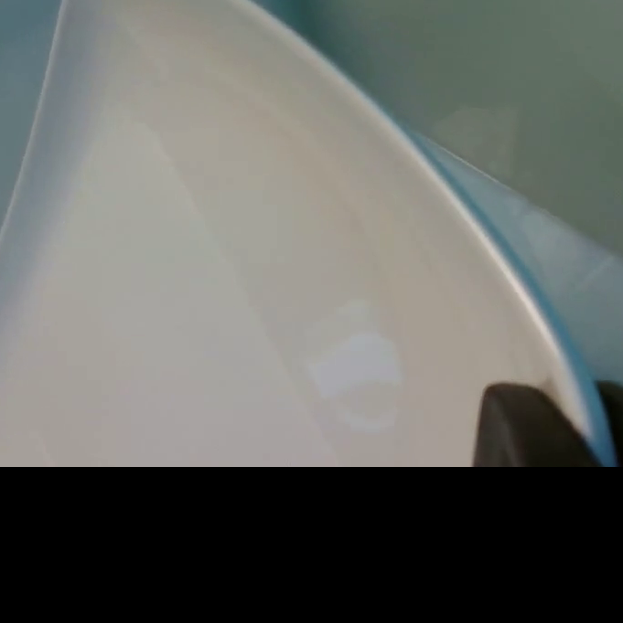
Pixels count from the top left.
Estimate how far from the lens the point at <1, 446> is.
313 millimeters

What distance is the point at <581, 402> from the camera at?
96 millimeters

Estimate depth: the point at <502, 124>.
365 millimeters

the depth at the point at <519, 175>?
374 millimeters

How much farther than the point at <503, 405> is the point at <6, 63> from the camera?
278 millimeters

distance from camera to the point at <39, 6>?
370 millimeters

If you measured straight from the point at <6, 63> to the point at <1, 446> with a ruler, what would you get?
174 millimeters

